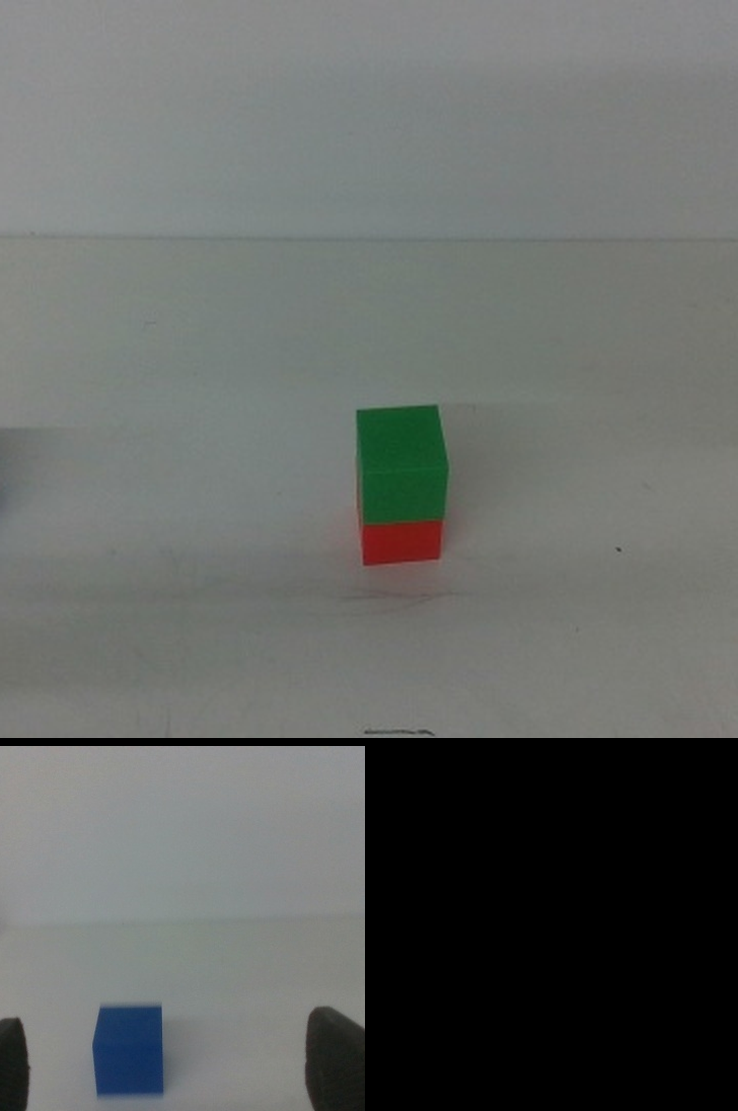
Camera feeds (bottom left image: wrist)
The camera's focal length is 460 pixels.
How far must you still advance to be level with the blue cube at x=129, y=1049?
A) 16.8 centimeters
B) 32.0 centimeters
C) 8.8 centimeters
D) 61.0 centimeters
A
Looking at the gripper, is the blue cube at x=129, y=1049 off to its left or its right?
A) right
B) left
B
